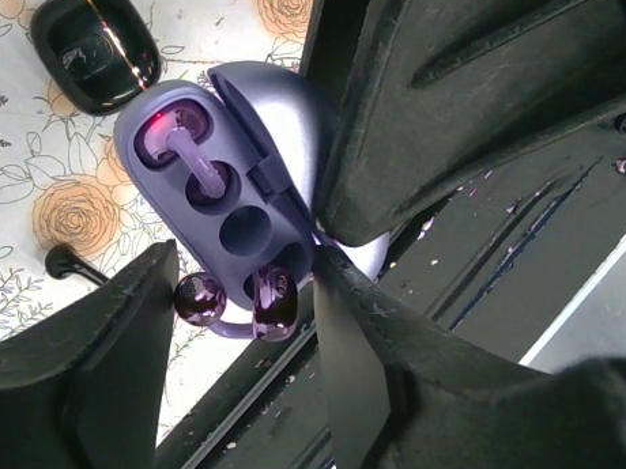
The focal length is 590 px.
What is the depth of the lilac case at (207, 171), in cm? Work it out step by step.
Physical size ≈ 4.7 cm
Endpoints: (160, 83), (259, 267)
Size in the image = √((259 − 160)² + (267 − 83)²) = 209 px
Distance from the camera = focal length × physical size / size in the image = 590 × 4.7 / 209 = 13.3 cm
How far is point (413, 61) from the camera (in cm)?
10.3
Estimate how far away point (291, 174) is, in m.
0.12
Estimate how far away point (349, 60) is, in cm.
13.4
